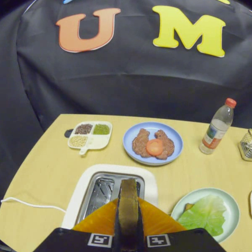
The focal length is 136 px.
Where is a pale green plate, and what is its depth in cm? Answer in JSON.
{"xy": [233, 209], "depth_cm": 23.9}
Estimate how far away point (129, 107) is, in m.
0.697
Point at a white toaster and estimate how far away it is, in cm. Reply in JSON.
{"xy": [83, 192], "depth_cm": 16.9}
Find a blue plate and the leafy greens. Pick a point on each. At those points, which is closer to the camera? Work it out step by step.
Blue plate: at (130, 135), depth ≈ 48.7 cm
Leafy greens: at (205, 214), depth ≈ 23.6 cm
Compare the depths: 23.6 < 48.7
Answer: leafy greens
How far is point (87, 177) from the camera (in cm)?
19.1
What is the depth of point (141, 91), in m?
0.627
